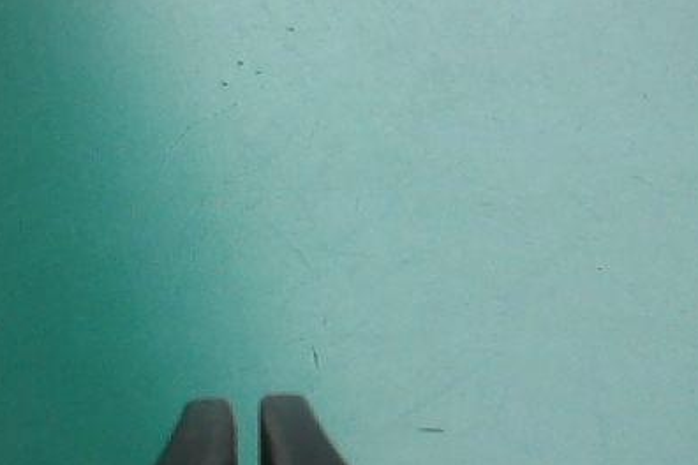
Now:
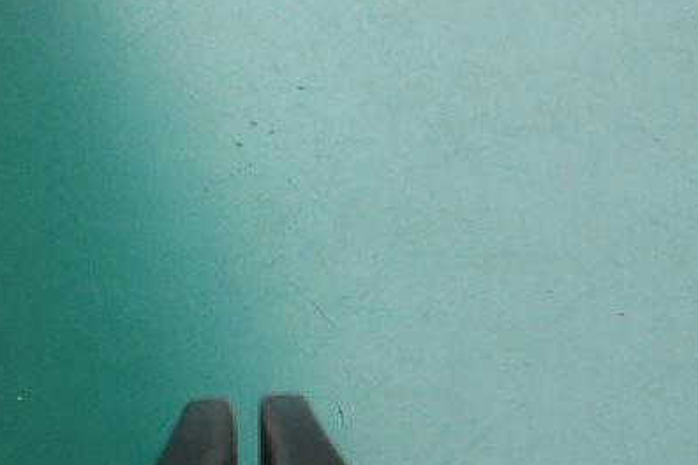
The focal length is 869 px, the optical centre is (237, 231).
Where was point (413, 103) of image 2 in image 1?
[403, 48]
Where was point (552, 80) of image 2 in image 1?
[544, 31]
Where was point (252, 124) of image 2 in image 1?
[239, 63]
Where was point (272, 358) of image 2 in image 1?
[249, 299]
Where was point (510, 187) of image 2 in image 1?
[496, 138]
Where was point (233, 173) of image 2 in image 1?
[217, 112]
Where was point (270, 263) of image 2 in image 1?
[251, 205]
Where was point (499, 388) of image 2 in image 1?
[474, 336]
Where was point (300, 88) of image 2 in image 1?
[289, 29]
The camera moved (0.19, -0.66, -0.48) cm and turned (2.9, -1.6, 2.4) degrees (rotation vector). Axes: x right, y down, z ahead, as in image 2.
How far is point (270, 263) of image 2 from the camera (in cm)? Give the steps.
Match in image 1: (251, 205)
Lens distortion: small
Corrected for the turn = (251, 205) rotated by (-2.9, 1.6, -2.4) degrees = (275, 248)
Parallax in y = 248 - 263 = -15 px
Pixels from centre = 248 - 231 = 17 px
Depth = (focal length * move down - pixels from centre * move ahead) / parallax = (869 * (-0.66) - 17 * (-0.48)) / (-15) = (-573.54 - (-8.16)) / (-15) = -565.38 / (-15) = 37.7 cm
